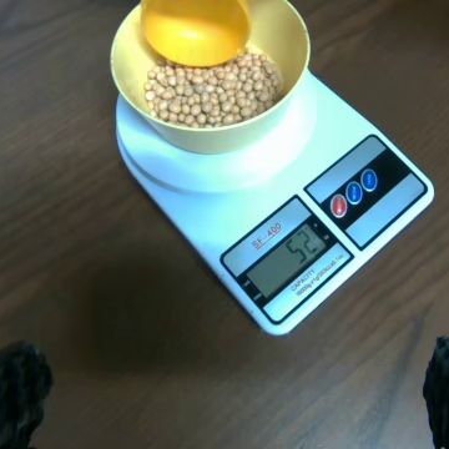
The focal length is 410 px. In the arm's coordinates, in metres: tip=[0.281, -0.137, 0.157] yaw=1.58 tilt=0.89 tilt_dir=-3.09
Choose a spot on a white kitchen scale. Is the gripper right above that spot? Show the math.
White kitchen scale: pixel (288, 207)
Going straight down, the gripper lands at: (252, 393)
Error right in the image ≈ 0.024 m
Error up in the image ≈ 0.112 m
Image right, in the arm's axes = (cos(yaw), sin(yaw)) = (cos(1.58), sin(1.58)) = (-0.009, 1.000)
Image up, in the arm's axes = (-sin(yaw), cos(yaw)) = (-1.000, -0.009)
Move = error right * image right + error up * image up = 0.024 * (-0.009, 1.000) + 0.112 * (-1.000, -0.009) = (-0.112, 0.023) m
Target = tip + move = (0.281, -0.137) + (-0.112, 0.023) = (0.169, -0.114) m
Length of the move = sqrt((-0.112)^2 + 0.023^2) = 0.114 m
Lined up (within 0.02 m)? 0.114 >= 0.02, so no
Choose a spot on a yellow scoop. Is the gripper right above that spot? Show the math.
Yellow scoop: pixel (196, 30)
Going straight down, the gripper lands at: (252, 393)
Error right in the image ≈ -0.033 m
Error up in the image ≈ 0.209 m
Image right, in the arm's axes = (cos(yaw), sin(yaw)) = (cos(1.58), sin(1.58)) = (-0.009, 1.000)
Image up, in the arm's axes = (-sin(yaw), cos(yaw)) = (-1.000, -0.009)
Move = error right * image right + error up * image up = -0.033 * (-0.009, 1.000) + 0.209 * (-1.000, -0.009) = (-0.209, -0.035) m
Target = tip + move = (0.281, -0.137) + (-0.209, -0.035) = (0.072, -0.172) m
Length of the move = sqrt((-0.209)^2 + (-0.035)^2) = 0.212 m
Lined up (within 0.02 m)? 0.212 >= 0.02, so no
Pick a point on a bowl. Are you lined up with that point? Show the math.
Bowl: pixel (280, 35)
Going straight down, the gripper lands at: (252, 393)
Error right in the image ≈ 0.021 m
Error up in the image ≈ 0.214 m
Image right, in the arm's axes = (cos(yaw), sin(yaw)) = (cos(1.58), sin(1.58)) = (-0.009, 1.000)
Image up, in the arm's axes = (-sin(yaw), cos(yaw)) = (-1.000, -0.009)
Move = error right * image right + error up * image up = 0.021 * (-0.009, 1.000) + 0.214 * (-1.000, -0.009) = (-0.214, 0.019) m
Target = tip + move = (0.281, -0.137) + (-0.214, 0.019) = (0.067, -0.118) m
Length of the move = sqrt((-0.214)^2 + 0.019^2) = 0.215 m
Lined up (within 0.02 m)? 0.215 >= 0.02, so no
